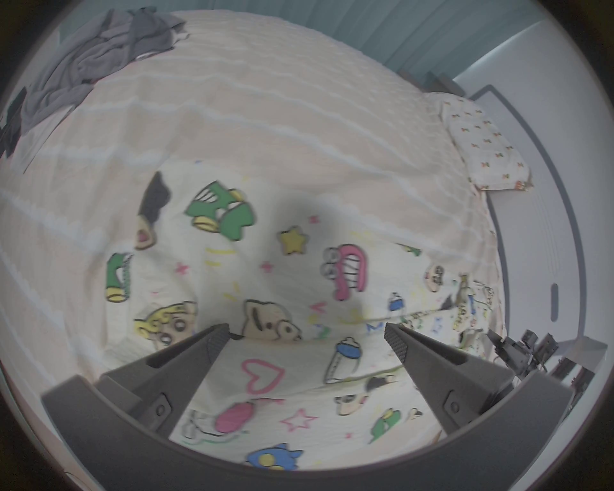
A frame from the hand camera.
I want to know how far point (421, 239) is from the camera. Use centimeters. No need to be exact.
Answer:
~19 centimeters.
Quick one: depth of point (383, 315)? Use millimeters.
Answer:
~133 millimeters.
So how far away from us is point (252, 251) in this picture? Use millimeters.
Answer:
~112 millimeters.
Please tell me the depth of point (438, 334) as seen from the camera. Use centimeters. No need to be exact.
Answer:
~15 centimeters.
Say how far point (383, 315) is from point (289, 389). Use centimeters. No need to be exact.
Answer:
~10 centimeters.
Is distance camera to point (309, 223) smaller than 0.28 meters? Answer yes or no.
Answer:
Yes.
